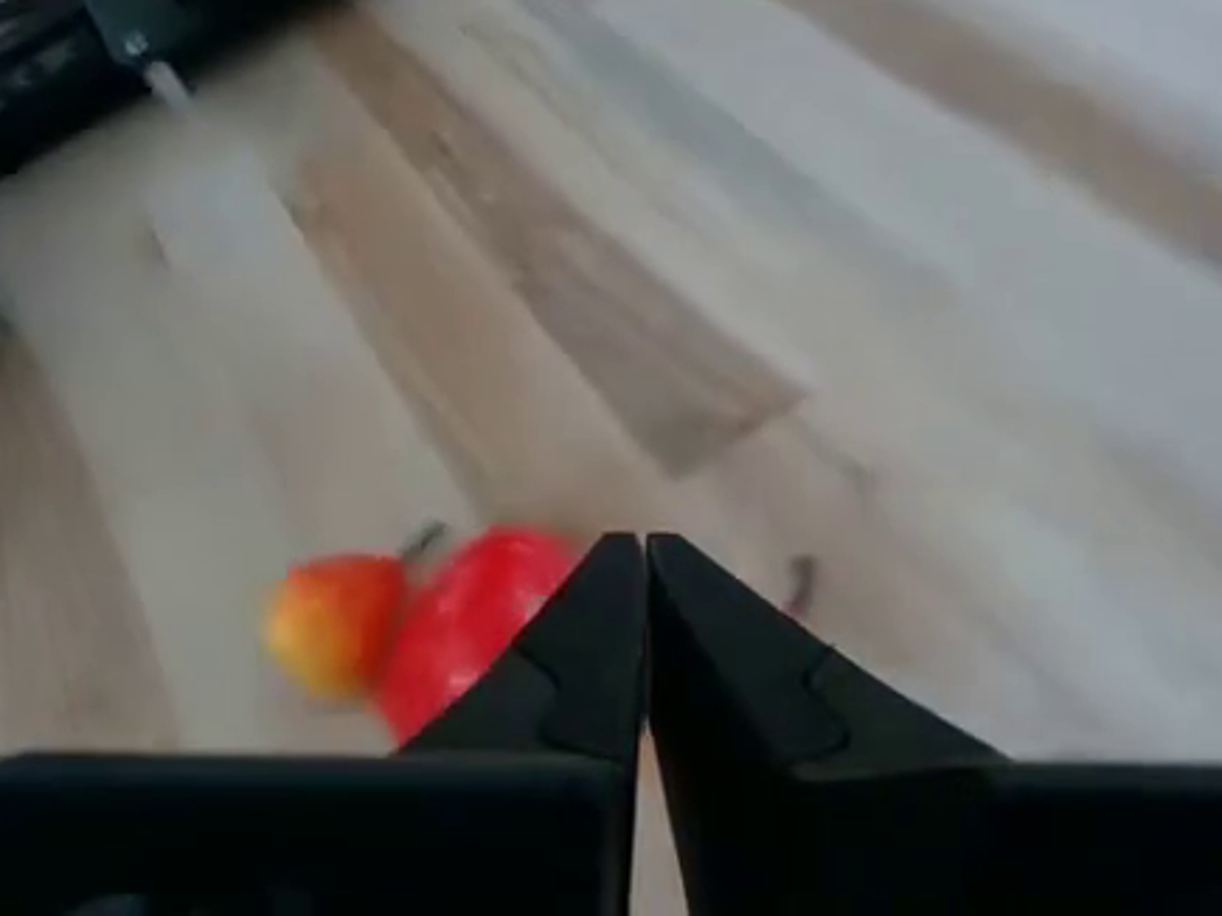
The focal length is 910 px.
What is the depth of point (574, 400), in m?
0.240
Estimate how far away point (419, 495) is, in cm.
23.6
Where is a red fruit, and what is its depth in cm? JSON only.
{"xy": [478, 605], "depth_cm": 18.9}
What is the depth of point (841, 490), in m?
0.207
